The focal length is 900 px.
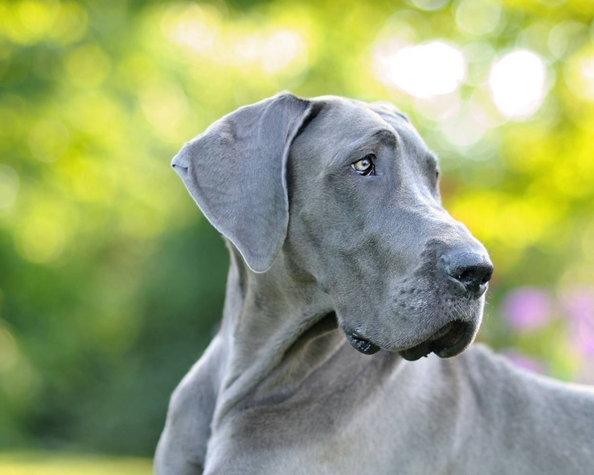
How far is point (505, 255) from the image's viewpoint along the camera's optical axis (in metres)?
20.0

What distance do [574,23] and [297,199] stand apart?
37.9ft

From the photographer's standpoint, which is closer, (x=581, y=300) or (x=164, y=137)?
(x=581, y=300)

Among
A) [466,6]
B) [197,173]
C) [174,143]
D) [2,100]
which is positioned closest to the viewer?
[197,173]

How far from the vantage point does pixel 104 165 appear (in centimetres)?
1704

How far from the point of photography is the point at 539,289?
2015 centimetres

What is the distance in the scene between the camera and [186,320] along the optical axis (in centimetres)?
2029

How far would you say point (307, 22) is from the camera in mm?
15663

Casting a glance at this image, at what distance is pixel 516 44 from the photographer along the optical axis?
15.0 m

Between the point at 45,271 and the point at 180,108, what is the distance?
6.17 metres

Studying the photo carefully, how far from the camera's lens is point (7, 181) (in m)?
18.1

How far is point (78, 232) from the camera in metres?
28.1

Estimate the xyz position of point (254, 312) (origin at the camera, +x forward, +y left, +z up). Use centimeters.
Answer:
(390, 18, -32)

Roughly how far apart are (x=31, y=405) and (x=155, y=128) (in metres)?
7.52

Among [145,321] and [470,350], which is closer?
[470,350]

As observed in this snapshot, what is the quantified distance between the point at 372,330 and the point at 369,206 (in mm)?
493

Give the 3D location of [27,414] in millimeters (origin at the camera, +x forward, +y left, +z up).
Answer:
(21848, 6390, -4221)

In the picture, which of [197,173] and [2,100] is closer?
[197,173]

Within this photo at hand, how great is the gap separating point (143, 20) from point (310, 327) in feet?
32.6

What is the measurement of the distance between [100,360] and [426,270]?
22.3 metres

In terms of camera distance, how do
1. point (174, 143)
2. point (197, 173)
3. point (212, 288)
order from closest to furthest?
point (197, 173)
point (212, 288)
point (174, 143)

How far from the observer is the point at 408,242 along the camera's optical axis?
3.35 m

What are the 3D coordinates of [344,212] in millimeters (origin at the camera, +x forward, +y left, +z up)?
(3579, -189, 98)
